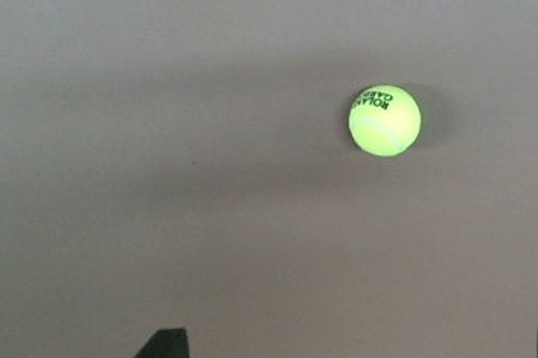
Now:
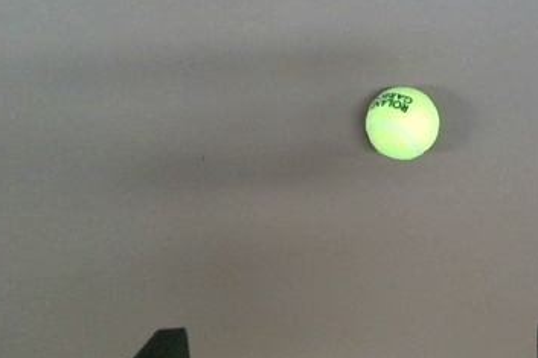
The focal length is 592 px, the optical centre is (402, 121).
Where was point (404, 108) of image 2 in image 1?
[385, 106]
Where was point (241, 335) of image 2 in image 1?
[237, 337]
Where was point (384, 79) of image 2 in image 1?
[367, 79]
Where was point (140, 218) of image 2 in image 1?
[135, 224]
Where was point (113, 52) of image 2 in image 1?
[102, 63]
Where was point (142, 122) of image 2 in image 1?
[133, 130]
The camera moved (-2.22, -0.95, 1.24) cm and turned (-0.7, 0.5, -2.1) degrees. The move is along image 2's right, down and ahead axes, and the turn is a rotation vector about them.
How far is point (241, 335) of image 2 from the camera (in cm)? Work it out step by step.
In image 1: (237, 337)
Lens distortion: small
With the camera's turn undone = (237, 337) rotated by (0.7, -0.5, 2.1) degrees = (224, 323)
Shift in x = 224 - 241 = -17 px
Pixels from centre = 224 - 402 = -178 px
Depth = (focal length * move right - pixels from centre * move ahead) / shift = (592 * (-2.22) - (-178) * 1.24) / (-17) = (-1314.24 - (-220.72)) / (-17) = -1093.52 / (-17) = 64.3 cm
